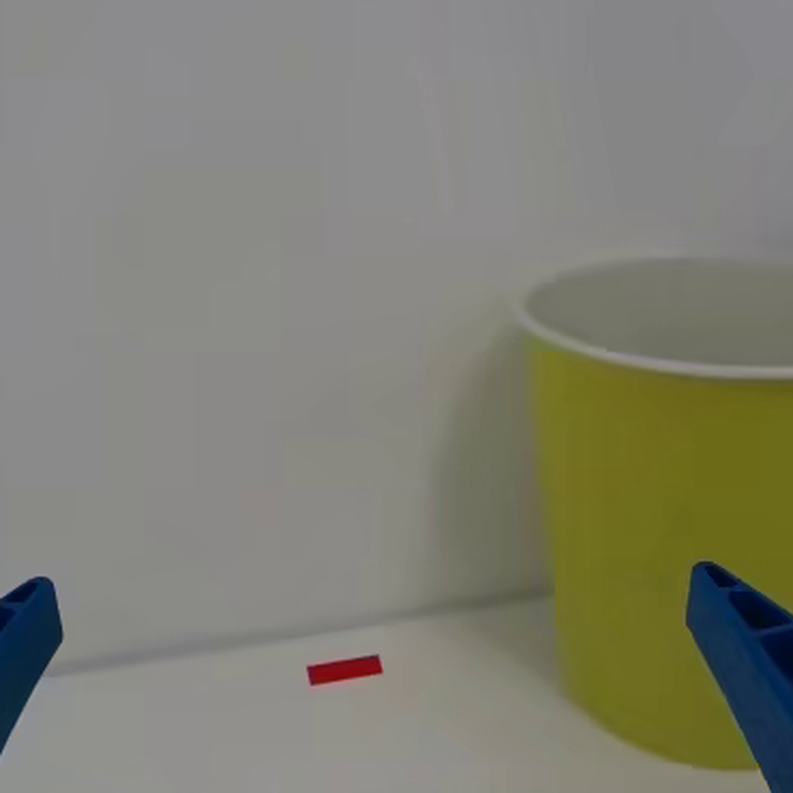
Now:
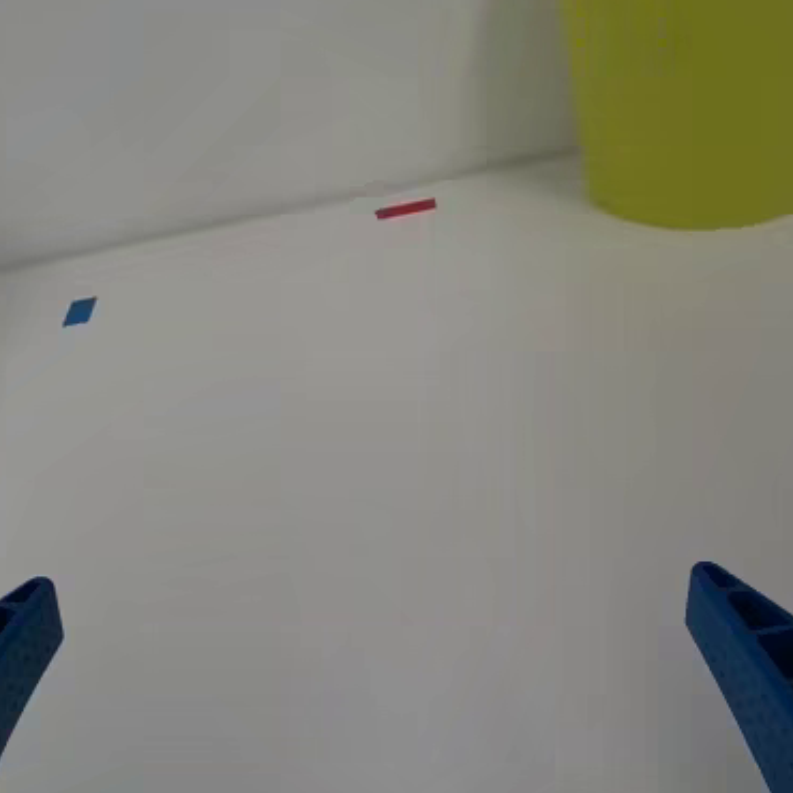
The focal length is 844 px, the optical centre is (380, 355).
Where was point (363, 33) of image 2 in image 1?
[303, 468]
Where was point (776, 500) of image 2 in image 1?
out of view
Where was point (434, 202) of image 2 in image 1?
[377, 663]
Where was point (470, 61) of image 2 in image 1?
[423, 500]
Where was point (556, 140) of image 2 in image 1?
[514, 581]
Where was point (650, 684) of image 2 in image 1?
out of view
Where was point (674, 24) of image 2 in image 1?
[682, 561]
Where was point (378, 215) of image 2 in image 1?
[305, 679]
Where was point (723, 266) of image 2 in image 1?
out of view
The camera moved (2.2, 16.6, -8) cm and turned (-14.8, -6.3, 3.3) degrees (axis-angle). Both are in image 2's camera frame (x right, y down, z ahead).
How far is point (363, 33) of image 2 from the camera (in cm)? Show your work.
In image 1: (303, 468)
Lens distortion: small
Without the rotation = (303, 468) rotated by (14.8, 6.3, -3.3) degrees = (397, 250)
Parallax in y = 250 − 33 = 217 px
Pixels from centre = 250 − 355 = -105 px
Depth = (focal length × move down − pixels from centre × move ahead) / parallax = (844 × 16.6 − (-105) × (-8)) / 217 = (14010.4 − 840) / 217 = 13170.4 / 217 = 60.7 cm
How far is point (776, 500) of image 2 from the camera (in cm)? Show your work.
In image 1: out of view, so can't triangulate
Estimated depth ≈ 32.5 cm
